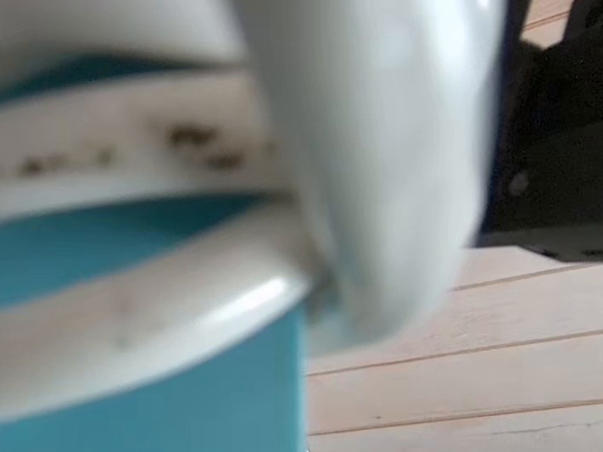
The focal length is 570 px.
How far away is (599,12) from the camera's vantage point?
176mm

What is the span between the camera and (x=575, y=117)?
0.16 metres

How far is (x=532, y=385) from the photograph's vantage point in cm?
68.5

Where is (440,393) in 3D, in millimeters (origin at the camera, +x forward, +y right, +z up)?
(688, 142, -175)

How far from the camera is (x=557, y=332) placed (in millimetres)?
665

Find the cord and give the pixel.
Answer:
(27, 164)

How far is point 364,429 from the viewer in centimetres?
70.5

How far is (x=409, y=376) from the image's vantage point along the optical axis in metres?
0.68

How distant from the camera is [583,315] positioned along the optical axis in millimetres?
660

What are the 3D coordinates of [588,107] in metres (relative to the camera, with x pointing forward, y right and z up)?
(0.159, 0.061, 0.024)

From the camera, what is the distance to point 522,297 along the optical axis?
65.3 cm
